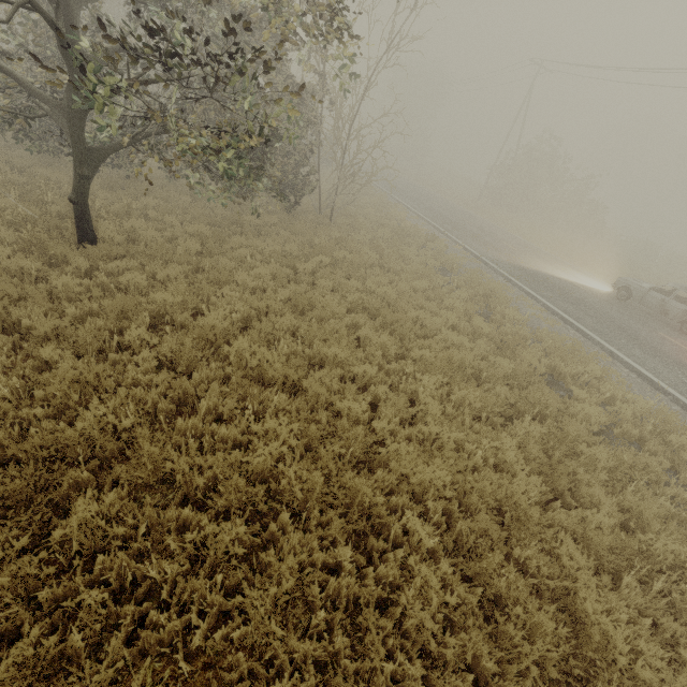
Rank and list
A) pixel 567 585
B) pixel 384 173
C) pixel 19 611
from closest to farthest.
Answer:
1. pixel 19 611
2. pixel 567 585
3. pixel 384 173

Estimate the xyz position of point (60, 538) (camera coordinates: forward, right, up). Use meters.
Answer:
(3.05, -2.51, -1.73)

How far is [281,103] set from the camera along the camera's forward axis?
5492 mm

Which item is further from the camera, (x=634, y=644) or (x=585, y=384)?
(x=585, y=384)

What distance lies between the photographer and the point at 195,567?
11.6 ft

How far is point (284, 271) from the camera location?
972 centimetres

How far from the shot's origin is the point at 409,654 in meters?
3.22

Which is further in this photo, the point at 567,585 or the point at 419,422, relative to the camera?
the point at 419,422

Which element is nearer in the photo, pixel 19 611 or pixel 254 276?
pixel 19 611

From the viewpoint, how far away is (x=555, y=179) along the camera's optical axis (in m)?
31.1

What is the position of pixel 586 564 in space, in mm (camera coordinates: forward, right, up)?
(4141, 2931, -2659)

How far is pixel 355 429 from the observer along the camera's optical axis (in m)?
4.84

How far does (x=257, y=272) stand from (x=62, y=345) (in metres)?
4.43

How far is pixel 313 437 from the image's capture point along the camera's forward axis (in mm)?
4895

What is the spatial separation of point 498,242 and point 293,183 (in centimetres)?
1247

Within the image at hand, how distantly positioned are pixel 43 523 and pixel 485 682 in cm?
462

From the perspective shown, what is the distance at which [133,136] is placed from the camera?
7.78 metres

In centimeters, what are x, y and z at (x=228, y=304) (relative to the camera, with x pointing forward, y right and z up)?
(758, -255, 86)

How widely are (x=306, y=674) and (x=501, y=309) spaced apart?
9.91 m

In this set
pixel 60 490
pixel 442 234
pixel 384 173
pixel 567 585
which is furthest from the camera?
pixel 384 173

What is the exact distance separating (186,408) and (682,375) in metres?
12.7

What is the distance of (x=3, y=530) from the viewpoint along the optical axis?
3023 millimetres
